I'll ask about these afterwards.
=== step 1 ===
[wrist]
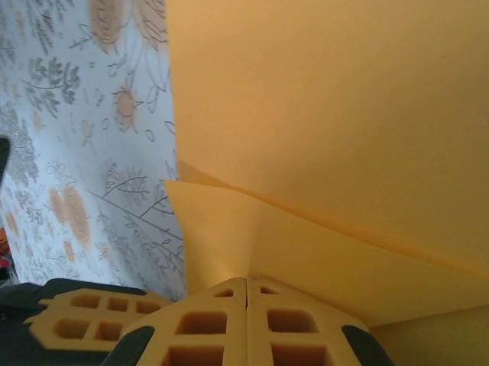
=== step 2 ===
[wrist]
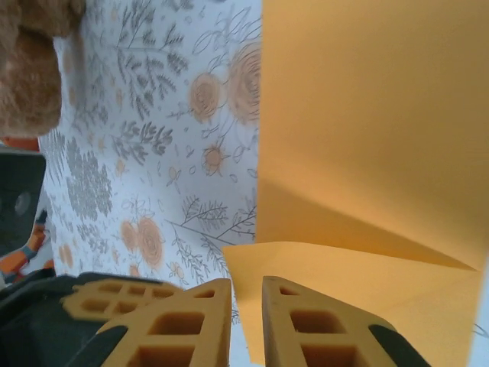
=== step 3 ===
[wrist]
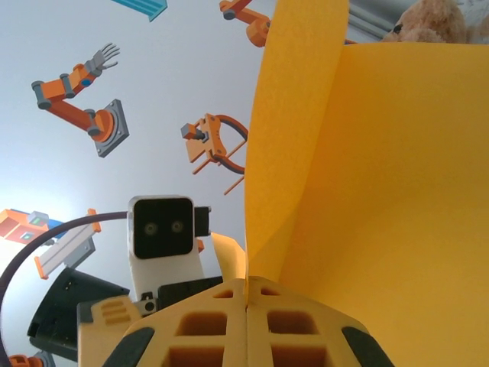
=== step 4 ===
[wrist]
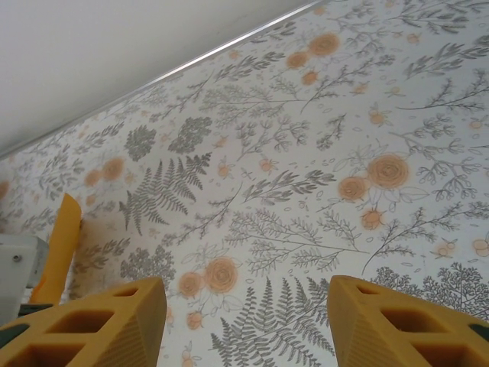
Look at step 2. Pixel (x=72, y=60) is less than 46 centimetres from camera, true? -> Yes.
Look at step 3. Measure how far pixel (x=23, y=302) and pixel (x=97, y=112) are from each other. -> 43.8 centimetres.
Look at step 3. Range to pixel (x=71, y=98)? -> 59.1 centimetres.
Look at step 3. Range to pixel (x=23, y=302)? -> 64.2 centimetres.
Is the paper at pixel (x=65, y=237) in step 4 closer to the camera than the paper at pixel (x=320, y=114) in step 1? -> No.
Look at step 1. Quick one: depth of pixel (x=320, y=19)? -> 6.3 centimetres.
